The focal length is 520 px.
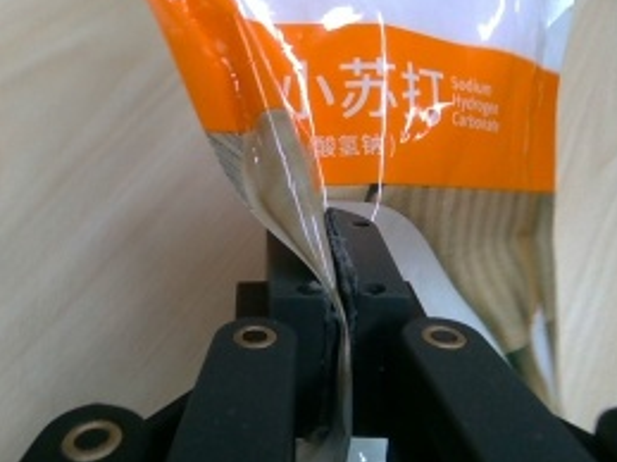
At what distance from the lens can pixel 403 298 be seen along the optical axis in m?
0.08

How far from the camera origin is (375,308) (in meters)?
0.08

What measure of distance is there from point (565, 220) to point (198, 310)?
5.63 inches

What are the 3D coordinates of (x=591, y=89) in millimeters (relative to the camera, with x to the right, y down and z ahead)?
(129, -65, 244)

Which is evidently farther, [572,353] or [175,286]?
[572,353]

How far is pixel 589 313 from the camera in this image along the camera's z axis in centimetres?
18.8

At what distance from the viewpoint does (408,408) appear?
7.3 centimetres

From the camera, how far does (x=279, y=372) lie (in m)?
0.07

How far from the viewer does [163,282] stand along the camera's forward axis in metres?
0.15

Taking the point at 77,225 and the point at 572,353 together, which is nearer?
the point at 77,225

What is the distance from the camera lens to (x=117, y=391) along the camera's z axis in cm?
13.6

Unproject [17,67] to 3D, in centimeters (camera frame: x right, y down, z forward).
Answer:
(-10.1, -5.7, 17.2)

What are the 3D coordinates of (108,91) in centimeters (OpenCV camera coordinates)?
(-7.1, -4.9, 17.7)

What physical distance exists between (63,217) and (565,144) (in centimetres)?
19.8

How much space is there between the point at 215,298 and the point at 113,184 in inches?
1.97

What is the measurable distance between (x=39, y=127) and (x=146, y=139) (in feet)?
0.11

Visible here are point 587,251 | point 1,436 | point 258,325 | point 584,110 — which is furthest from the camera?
point 584,110

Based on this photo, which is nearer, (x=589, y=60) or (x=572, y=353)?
(x=572, y=353)

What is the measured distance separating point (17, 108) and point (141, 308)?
8.2 centimetres

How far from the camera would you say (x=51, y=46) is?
17.9 centimetres

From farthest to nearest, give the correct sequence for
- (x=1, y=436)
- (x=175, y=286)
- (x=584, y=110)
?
(x=584, y=110) > (x=175, y=286) > (x=1, y=436)

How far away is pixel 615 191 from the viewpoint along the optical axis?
0.22 metres

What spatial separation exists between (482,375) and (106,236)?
12.1cm
